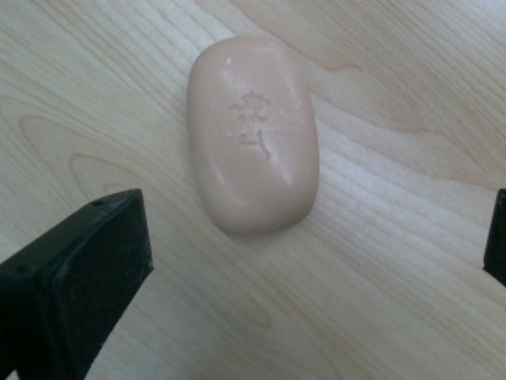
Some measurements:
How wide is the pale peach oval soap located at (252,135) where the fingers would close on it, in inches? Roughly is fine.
2
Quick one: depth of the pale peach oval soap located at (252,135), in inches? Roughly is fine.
6
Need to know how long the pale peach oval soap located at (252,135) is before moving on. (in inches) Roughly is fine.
3
